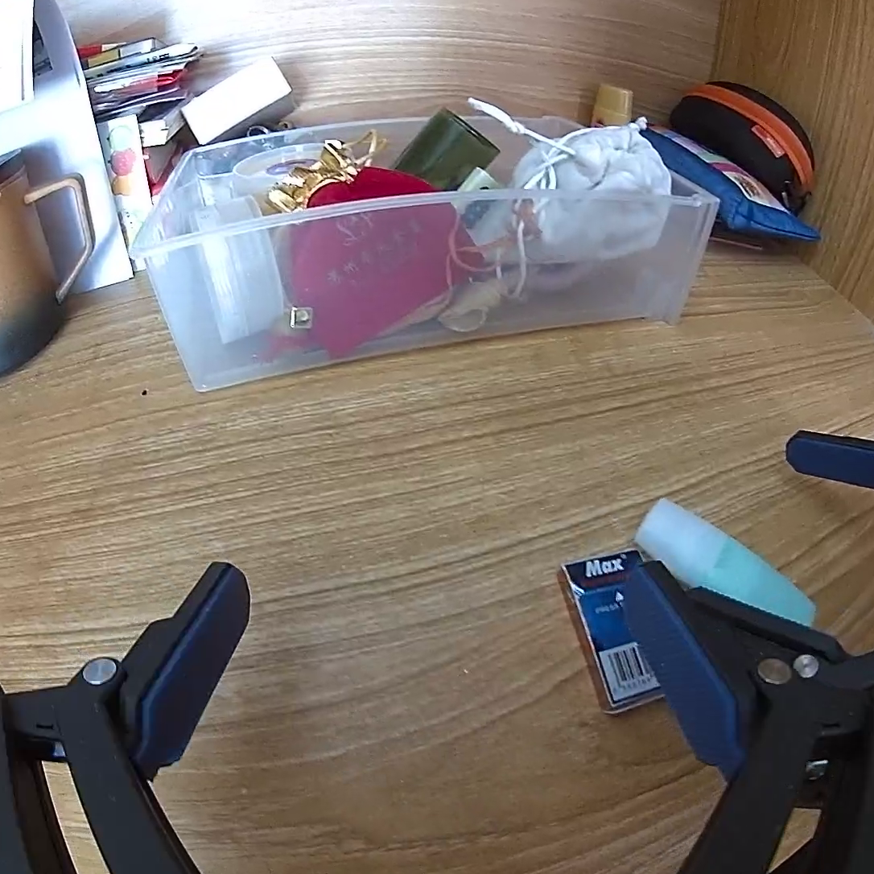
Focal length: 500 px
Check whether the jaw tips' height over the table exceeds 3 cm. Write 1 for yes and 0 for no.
0.
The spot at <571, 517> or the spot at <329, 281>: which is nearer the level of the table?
spot at <571, 517>
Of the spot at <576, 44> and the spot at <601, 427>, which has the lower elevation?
spot at <601, 427>
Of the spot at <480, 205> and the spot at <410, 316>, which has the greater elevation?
spot at <480, 205>
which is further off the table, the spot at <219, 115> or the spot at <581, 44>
spot at <581, 44>
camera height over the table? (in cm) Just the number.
13.6
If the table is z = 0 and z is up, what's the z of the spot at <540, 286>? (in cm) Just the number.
2.8
